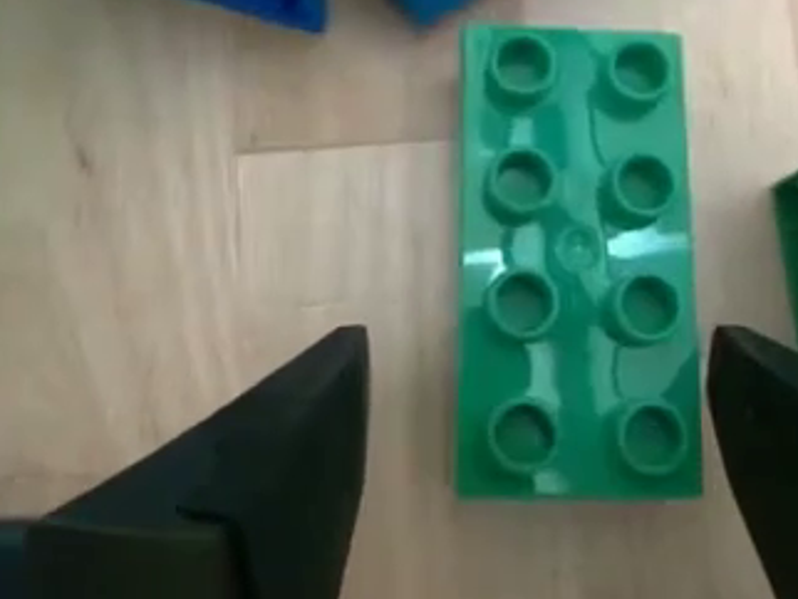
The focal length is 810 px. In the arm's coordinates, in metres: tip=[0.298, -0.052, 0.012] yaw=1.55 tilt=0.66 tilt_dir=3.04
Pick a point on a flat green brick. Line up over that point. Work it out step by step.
Flat green brick: pixel (571, 258)
Going straight down, the gripper lands at: (541, 363)
Offset right in the picture ≈ 0.003 m
Offset up in the picture ≈ 0.012 m
Picture right, in the arm's axes = (cos(yaw), sin(yaw)) = (cos(1.55), sin(1.55)) = (0.021, 1.000)
Picture up, in the arm's axes = (-sin(yaw), cos(yaw)) = (-1.000, 0.021)
Move = offset right * picture right + offset up * picture up = 0.003 * (0.021, 1.000) + 0.012 * (-1.000, 0.021) = (-0.012, 0.003) m
Goal = tip + move = (0.298, -0.052) + (-0.012, 0.003) = (0.286, -0.049) m
Length of the move = sqrt((-0.012)^2 + 0.003^2) = 0.012 m
Lined up before the move (within 0.02 m)? 0.012 < 0.02, so yes
